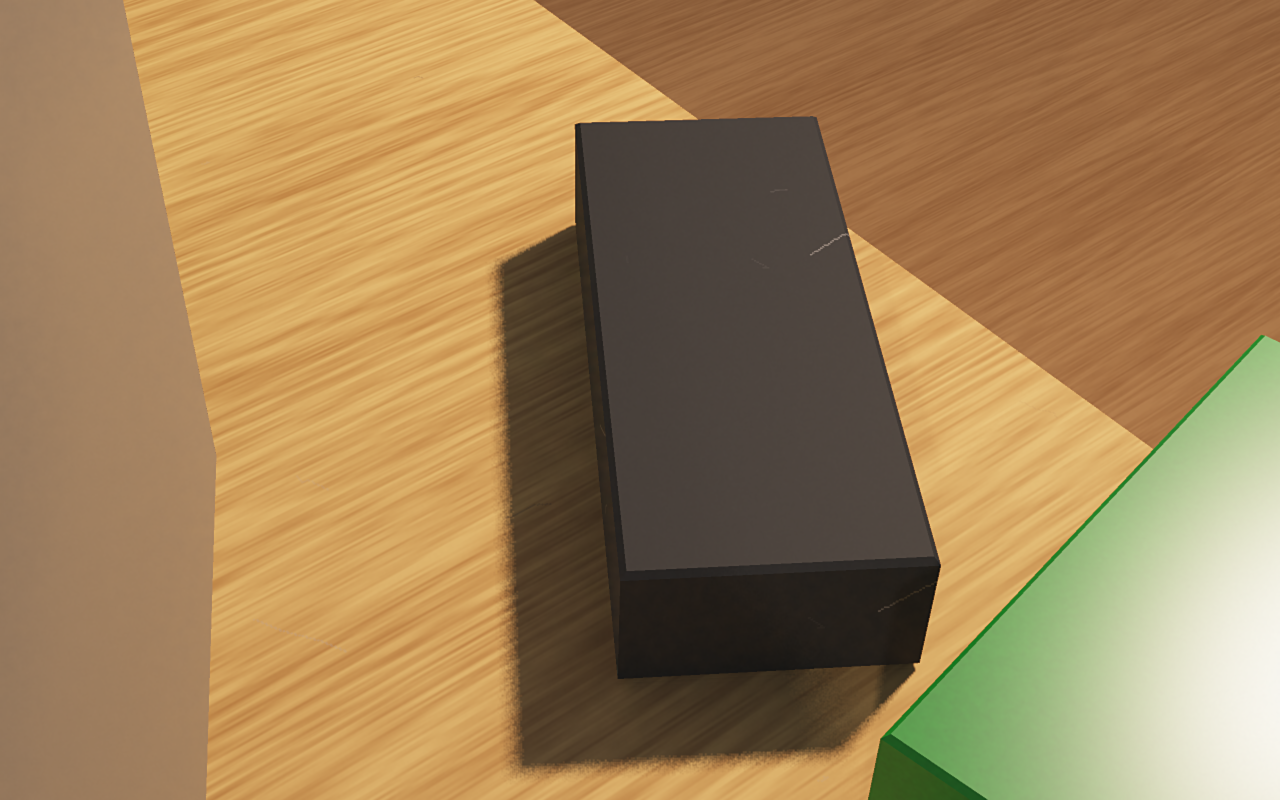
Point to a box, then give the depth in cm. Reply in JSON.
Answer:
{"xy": [742, 407], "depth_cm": 22.2}

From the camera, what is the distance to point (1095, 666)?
17.0 centimetres

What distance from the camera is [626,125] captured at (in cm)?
26.7

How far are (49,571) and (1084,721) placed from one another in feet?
0.314

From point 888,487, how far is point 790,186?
0.204 ft

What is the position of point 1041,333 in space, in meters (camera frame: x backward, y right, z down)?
(-1.556, 0.362, -0.060)

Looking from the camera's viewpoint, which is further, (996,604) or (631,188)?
(631,188)

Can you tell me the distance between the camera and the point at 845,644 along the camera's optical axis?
21.3cm

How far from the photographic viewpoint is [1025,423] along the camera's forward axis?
250 mm

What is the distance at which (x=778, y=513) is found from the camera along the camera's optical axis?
8.22 inches

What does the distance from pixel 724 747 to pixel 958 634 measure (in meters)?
0.036

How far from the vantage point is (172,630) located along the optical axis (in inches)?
7.36

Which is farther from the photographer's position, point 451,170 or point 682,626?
point 451,170

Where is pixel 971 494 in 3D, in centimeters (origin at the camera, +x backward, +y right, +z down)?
(-24.0, 4.6, 1.3)

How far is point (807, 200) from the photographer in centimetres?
25.5

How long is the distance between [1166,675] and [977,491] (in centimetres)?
7.2

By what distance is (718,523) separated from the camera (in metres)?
0.207

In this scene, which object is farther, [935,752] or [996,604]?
[996,604]
